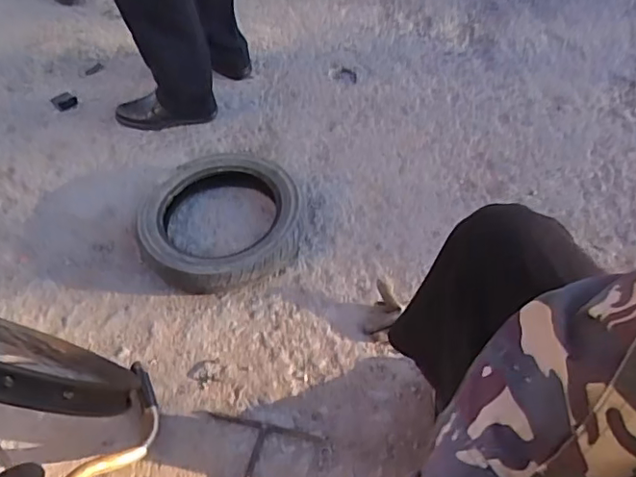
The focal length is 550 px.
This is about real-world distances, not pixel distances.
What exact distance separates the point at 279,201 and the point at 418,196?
333 mm

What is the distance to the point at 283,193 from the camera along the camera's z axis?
121.4 cm

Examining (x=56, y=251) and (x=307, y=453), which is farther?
(x=56, y=251)

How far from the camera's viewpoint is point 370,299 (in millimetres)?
1104

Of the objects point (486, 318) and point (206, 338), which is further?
point (206, 338)

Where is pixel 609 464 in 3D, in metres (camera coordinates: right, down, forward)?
(0.131, 0.101, 0.254)

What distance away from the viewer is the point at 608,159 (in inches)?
55.62

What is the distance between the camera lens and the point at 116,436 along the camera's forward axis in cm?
95.5

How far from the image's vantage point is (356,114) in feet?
5.03

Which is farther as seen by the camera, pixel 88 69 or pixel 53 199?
pixel 88 69

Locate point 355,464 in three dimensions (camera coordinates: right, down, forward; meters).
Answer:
(0.060, 0.363, 0.901)

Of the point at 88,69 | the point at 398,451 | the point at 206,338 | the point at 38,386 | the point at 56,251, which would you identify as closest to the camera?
the point at 38,386

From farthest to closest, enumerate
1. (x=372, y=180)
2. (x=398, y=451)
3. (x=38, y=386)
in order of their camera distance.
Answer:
(x=372, y=180) → (x=398, y=451) → (x=38, y=386)

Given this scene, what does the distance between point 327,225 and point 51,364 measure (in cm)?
63.2

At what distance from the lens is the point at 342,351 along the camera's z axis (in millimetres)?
1036

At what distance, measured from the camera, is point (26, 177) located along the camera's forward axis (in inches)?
54.15

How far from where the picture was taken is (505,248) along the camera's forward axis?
632 millimetres

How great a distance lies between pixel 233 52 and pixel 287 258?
2.330 feet

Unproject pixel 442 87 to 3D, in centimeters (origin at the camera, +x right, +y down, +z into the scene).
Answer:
(37.2, -45.4, 163.8)

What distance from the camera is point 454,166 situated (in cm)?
137.0

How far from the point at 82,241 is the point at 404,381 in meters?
0.76

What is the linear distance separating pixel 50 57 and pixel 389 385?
5.113 feet

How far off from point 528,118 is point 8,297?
1352 millimetres
